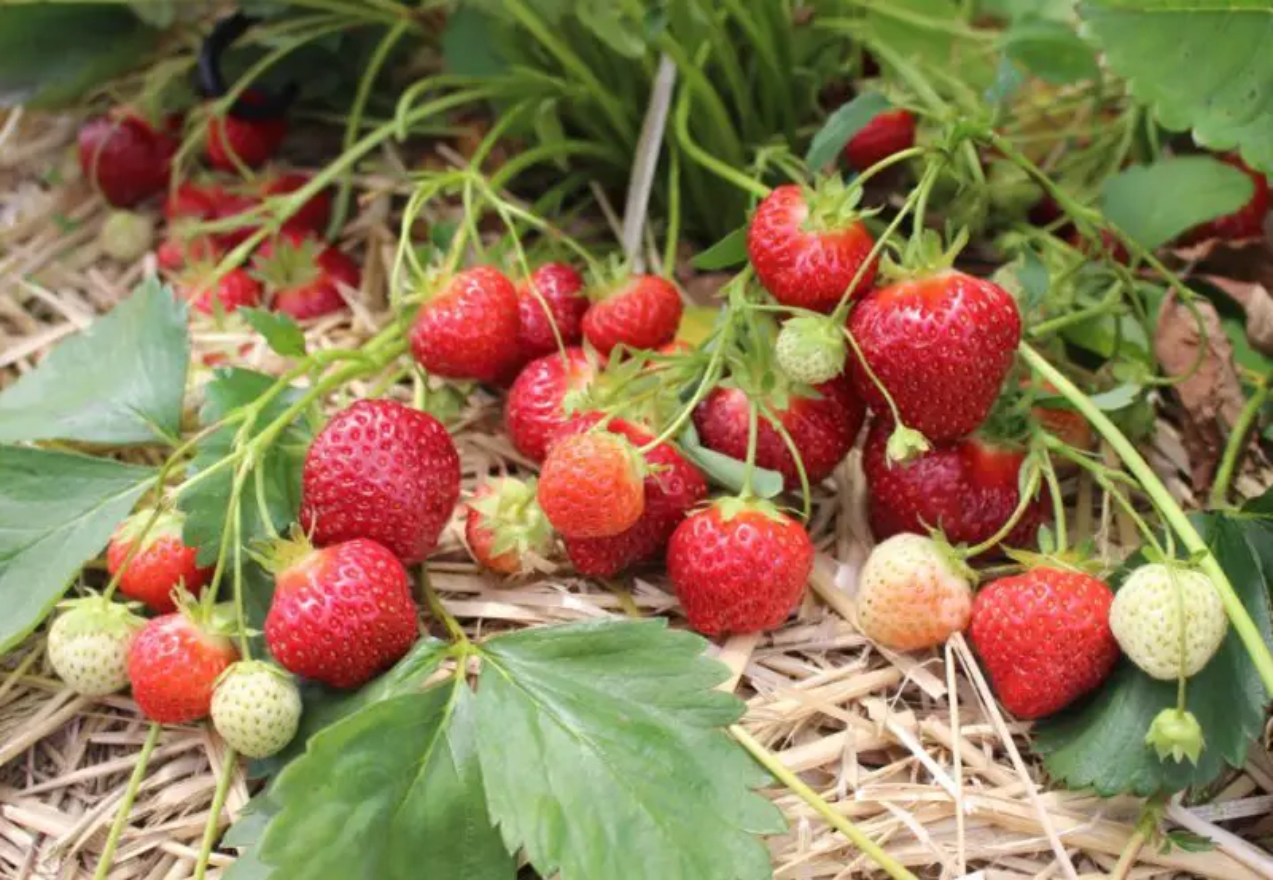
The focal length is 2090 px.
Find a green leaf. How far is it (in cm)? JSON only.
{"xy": [271, 465], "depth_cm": 42.3}
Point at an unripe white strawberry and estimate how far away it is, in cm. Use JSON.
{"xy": [1168, 619], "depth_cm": 37.8}
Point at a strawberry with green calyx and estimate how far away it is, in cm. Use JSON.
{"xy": [739, 567], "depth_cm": 40.1}
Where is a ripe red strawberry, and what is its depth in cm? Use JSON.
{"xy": [947, 490], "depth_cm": 42.0}
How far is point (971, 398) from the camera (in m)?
0.405
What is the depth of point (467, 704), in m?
0.389
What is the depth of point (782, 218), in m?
0.416
